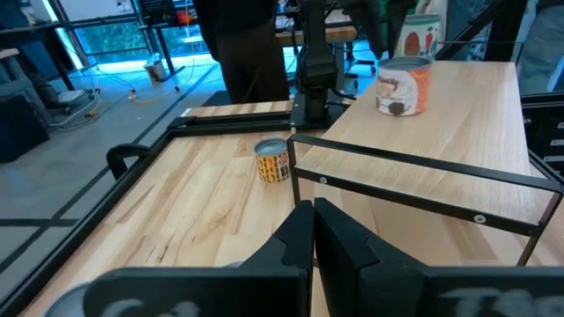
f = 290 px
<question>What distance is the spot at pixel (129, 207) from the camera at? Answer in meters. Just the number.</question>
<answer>0.496</answer>
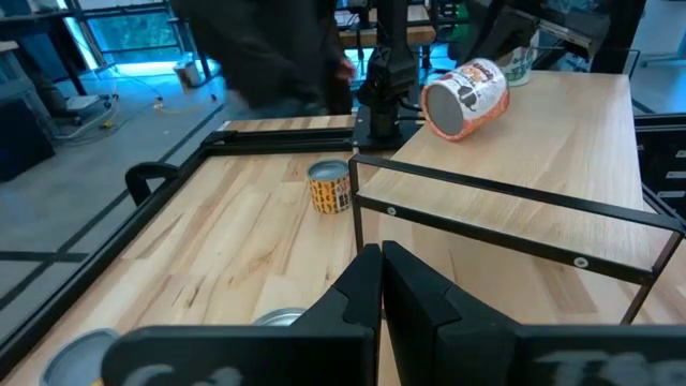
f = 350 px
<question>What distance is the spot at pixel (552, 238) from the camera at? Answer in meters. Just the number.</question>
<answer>0.225</answer>
